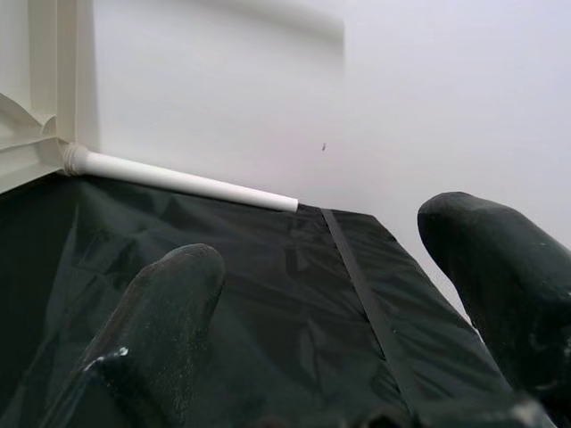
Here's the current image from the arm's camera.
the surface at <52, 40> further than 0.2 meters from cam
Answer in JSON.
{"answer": true}
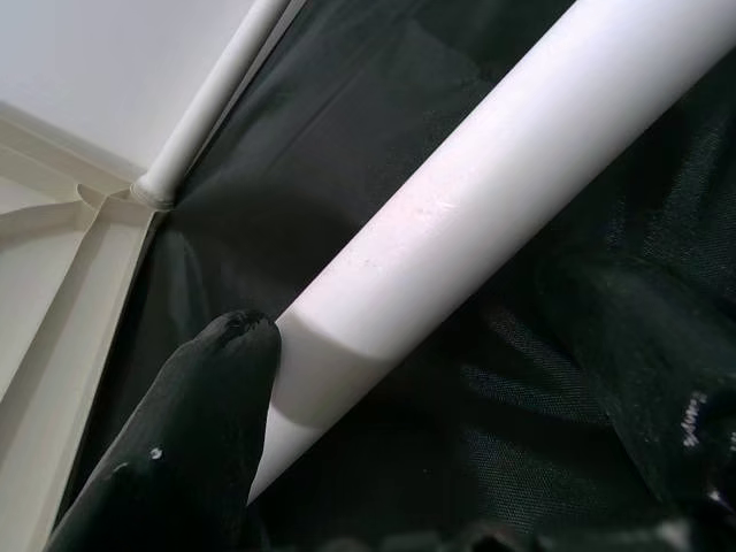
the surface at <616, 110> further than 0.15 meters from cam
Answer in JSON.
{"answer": false}
